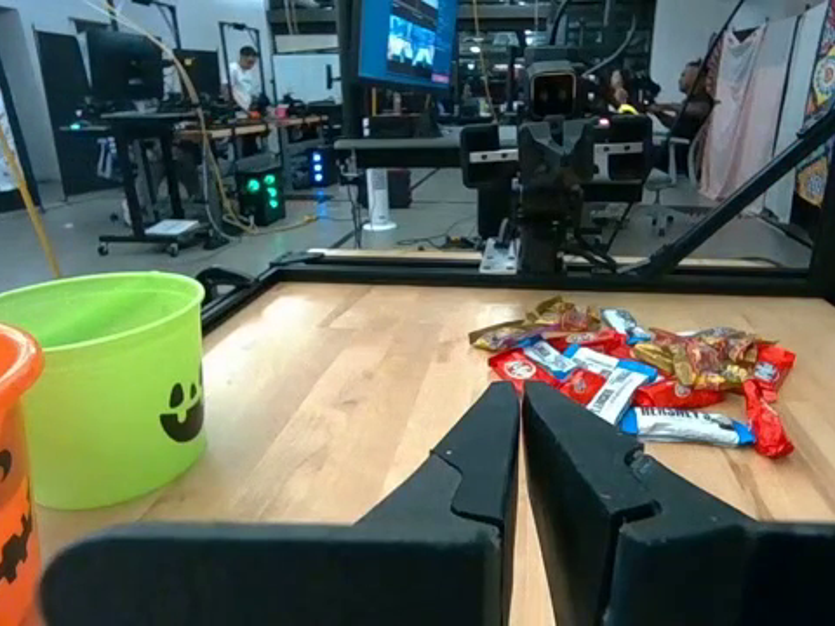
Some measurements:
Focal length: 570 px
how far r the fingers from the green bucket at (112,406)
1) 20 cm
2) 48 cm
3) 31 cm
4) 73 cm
3
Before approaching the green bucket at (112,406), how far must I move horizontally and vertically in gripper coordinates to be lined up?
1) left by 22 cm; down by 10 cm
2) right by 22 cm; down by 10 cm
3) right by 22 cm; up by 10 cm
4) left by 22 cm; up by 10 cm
1
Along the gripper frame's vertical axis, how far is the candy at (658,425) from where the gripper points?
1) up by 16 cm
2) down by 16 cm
2
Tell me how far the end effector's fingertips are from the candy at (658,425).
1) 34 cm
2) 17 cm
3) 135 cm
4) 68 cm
1
